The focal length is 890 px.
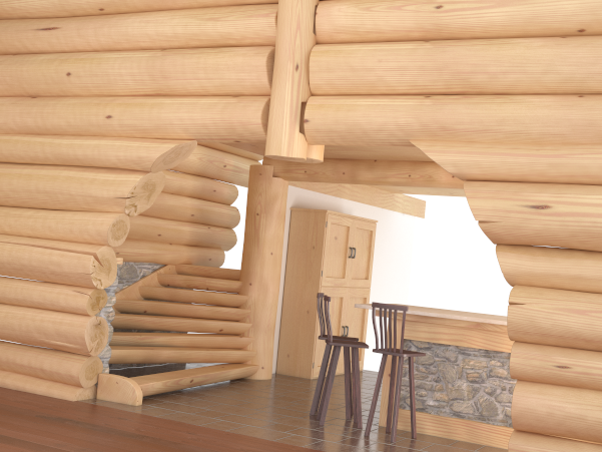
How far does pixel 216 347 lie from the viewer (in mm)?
11675

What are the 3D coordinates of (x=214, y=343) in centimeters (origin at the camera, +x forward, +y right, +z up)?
(1159, -113, -154)

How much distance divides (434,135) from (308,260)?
5.35 metres

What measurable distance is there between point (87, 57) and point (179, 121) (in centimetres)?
145

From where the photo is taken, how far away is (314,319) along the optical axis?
12570mm

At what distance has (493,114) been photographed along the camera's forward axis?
287 inches

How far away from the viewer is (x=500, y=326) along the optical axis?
345 inches

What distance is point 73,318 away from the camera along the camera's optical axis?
922 cm

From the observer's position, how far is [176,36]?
8983 millimetres

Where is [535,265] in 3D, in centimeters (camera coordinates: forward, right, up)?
(712, 188, -31)

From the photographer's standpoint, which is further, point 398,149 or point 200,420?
point 398,149

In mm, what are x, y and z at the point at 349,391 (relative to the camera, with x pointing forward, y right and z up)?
(9578, 521, -1791)

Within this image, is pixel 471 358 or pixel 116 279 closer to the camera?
pixel 471 358

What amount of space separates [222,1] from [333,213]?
15.2 ft

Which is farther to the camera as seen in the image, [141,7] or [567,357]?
[141,7]

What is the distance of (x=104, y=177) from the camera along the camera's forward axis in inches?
367

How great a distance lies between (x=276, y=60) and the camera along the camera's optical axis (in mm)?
8233

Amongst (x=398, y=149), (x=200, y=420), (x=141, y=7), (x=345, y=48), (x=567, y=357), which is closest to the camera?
(x=567, y=357)

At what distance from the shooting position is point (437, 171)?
1100 cm

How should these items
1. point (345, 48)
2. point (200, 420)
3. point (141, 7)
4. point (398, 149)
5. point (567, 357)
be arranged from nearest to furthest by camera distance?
point (567, 357) → point (345, 48) → point (200, 420) → point (141, 7) → point (398, 149)

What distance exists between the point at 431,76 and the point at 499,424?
11.7 ft

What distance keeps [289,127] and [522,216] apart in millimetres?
2293

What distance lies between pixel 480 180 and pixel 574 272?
111cm
